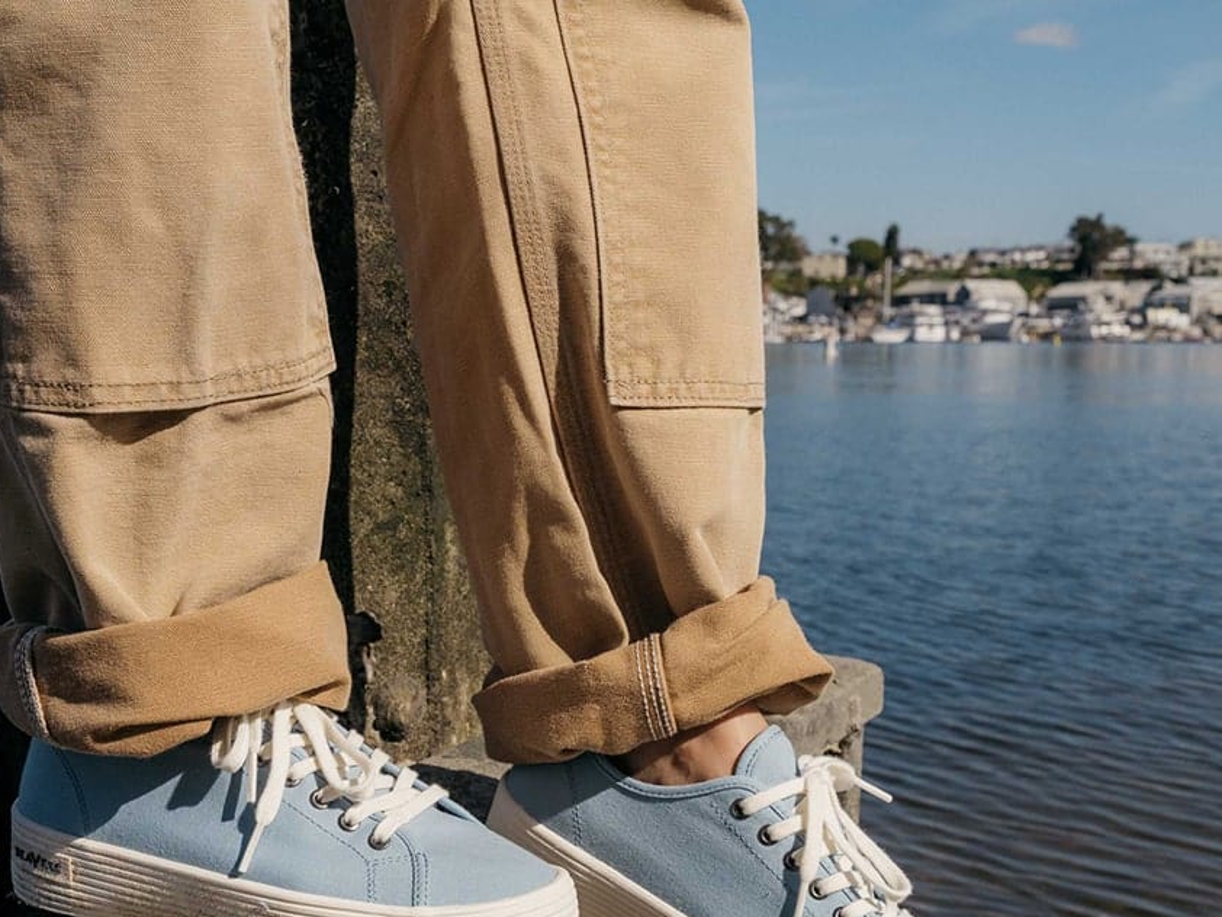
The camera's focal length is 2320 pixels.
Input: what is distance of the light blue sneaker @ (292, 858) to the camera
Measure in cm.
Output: 105.4 cm
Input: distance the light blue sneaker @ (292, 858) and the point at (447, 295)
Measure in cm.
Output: 28.3 cm
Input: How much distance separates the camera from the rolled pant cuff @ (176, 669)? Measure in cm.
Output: 101.3 cm
